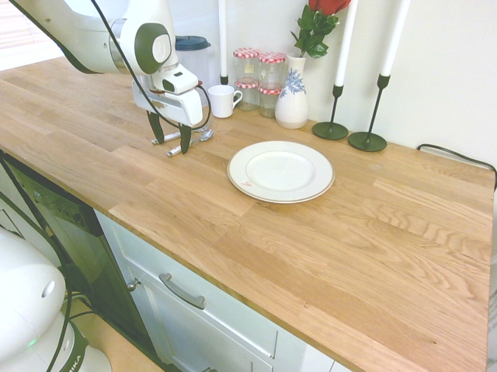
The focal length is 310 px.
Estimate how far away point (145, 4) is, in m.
0.546
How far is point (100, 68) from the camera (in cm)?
55.4
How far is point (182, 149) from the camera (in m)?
0.759
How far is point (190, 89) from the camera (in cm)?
64.8
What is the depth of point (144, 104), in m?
0.739
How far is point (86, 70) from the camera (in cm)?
56.9
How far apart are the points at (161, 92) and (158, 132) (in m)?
0.141
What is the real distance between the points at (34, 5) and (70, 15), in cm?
9.0
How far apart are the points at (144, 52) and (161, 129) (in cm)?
28.7
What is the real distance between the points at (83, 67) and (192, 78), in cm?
20.6
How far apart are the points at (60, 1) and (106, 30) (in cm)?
7.0
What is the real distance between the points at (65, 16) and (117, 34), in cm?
7.8
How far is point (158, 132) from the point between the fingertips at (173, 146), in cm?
5.2
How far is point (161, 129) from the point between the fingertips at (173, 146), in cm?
5.4
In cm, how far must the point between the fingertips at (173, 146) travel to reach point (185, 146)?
5.6
